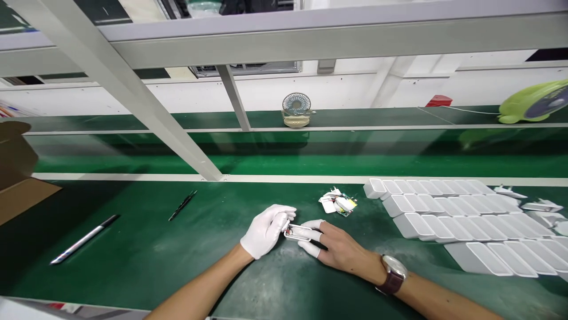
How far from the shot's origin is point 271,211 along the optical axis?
0.299 metres

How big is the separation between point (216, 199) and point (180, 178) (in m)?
0.210

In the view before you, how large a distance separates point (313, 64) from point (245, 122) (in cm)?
166.8

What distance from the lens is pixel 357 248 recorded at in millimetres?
266

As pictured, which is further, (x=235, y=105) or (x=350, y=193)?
(x=235, y=105)

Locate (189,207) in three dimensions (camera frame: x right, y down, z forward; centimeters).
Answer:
(-29.4, 18.5, 42.2)

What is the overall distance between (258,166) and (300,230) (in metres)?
0.344

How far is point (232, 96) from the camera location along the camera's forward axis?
2.043ft

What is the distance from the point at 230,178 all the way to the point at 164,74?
2.641 metres

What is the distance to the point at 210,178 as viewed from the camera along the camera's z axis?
471 mm

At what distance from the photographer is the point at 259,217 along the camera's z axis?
293 millimetres

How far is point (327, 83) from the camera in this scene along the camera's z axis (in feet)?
6.169

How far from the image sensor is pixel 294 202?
16.15 inches

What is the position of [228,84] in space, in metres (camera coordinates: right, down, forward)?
(-0.242, -0.425, 0.584)

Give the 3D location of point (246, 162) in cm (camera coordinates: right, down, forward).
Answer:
(-16.9, 0.7, 58.7)

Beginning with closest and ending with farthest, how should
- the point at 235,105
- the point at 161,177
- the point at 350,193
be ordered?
the point at 350,193
the point at 161,177
the point at 235,105

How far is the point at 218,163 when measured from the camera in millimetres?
589

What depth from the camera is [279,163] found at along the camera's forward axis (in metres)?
0.569

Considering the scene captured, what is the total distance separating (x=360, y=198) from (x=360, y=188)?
0.045m

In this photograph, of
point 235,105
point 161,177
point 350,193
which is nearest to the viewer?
point 350,193

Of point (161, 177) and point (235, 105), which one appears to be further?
point (235, 105)

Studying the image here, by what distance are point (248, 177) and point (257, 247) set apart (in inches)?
11.14
